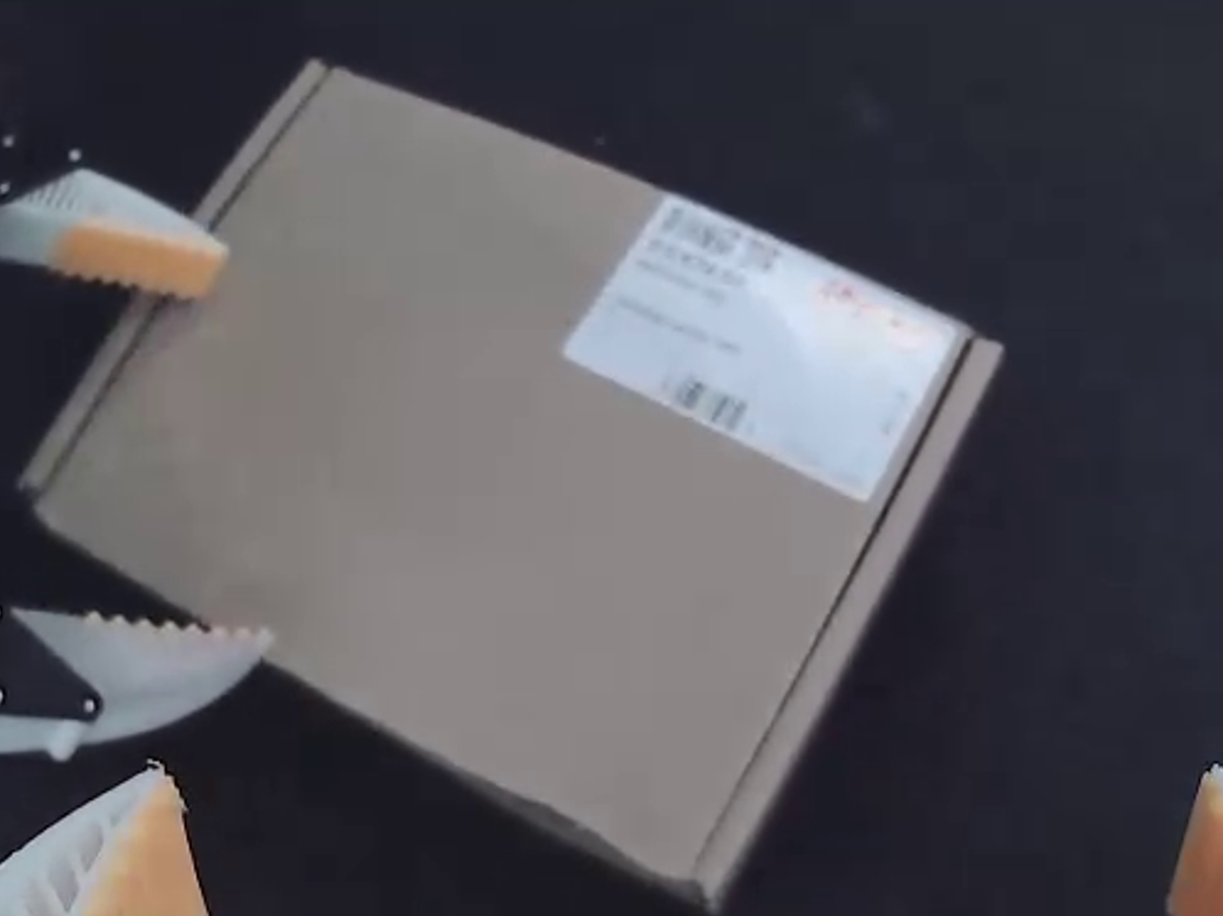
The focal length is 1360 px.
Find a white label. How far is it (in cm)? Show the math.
Pixel: (764, 342)
Edge pixels: (618, 271), (911, 414)
Span in pixels = √((911 - 618)² + (414 - 271)²) = 326 px
True span ≈ 6.8 cm
Distance = focal length × true span / span in pixels = 1360 × 6.8 / 326 = 28.4 cm
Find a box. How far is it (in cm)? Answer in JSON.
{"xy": [563, 465], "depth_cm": 26.8}
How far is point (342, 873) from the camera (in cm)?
33.3
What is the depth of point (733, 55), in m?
0.405
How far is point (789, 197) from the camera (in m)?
0.387
